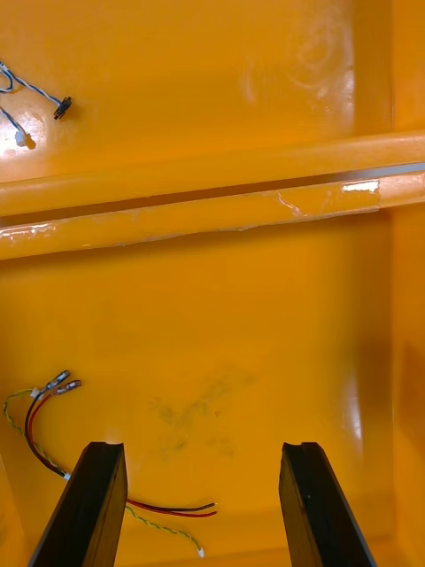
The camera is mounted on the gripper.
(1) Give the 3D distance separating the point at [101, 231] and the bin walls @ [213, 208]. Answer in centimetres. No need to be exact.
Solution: 5 cm
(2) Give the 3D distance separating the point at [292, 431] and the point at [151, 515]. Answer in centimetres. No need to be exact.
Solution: 13 cm
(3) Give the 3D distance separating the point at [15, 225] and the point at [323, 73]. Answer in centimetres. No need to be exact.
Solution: 20 cm
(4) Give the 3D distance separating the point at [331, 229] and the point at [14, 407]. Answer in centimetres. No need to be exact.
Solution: 26 cm
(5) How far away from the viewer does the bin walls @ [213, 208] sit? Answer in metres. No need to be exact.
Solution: 0.16 m
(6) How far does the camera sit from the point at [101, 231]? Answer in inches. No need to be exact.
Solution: 6 in
